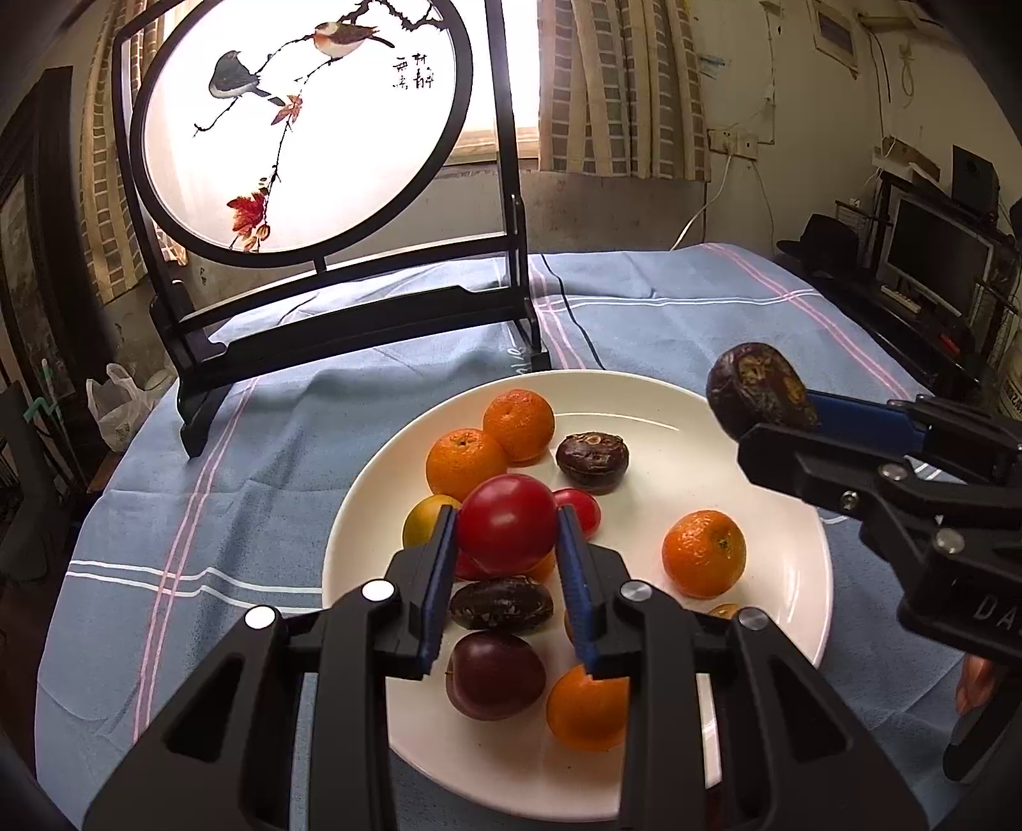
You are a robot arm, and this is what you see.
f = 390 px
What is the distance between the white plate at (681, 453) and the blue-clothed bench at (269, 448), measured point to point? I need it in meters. 0.305 m
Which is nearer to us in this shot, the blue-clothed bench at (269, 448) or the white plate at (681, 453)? The white plate
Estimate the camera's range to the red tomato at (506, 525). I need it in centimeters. 10.4 cm
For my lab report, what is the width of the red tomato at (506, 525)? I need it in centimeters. 2.9 cm
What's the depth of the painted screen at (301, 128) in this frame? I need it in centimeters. 21.2 cm
